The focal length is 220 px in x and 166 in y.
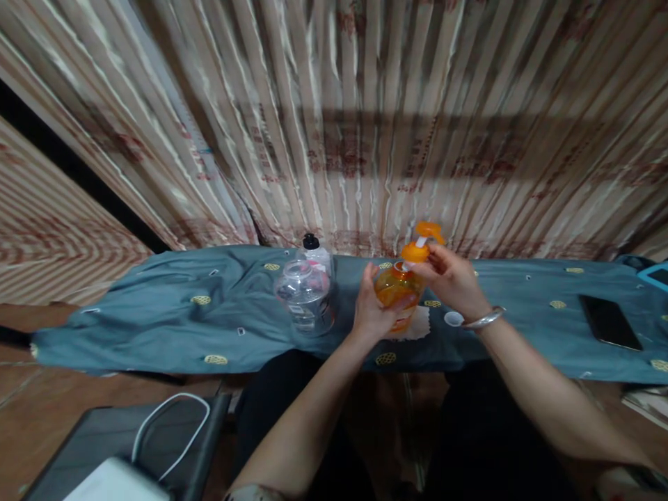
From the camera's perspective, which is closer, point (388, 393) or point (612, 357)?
point (612, 357)

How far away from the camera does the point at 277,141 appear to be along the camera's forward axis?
0.857 meters

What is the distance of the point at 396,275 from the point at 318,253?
21.0 cm

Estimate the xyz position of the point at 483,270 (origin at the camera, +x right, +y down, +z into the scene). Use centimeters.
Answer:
(43.5, 7.9, 58.7)

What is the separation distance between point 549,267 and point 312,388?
0.748 m

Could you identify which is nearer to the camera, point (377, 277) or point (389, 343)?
point (377, 277)

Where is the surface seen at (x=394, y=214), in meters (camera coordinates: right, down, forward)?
(0.284, -0.219, 1.004)

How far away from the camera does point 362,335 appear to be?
292 millimetres

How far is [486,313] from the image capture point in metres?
0.223

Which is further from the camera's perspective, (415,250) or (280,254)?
(280,254)

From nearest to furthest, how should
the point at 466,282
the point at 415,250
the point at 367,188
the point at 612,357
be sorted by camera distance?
the point at 466,282 → the point at 415,250 → the point at 612,357 → the point at 367,188

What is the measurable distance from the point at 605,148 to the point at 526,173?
270 mm

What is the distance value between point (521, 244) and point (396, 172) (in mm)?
792

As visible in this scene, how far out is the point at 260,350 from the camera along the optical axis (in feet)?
1.462

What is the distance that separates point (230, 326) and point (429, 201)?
96.0 centimetres

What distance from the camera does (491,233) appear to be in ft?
3.177

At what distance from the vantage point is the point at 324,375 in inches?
10.72

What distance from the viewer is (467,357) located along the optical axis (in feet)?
1.251

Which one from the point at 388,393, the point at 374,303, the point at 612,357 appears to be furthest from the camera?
the point at 388,393

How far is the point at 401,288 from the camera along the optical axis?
1.141 feet

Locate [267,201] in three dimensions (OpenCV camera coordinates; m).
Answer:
(-0.290, -0.297, 1.082)

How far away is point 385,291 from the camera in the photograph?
1.102ft

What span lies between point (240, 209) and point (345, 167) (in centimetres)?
55.9
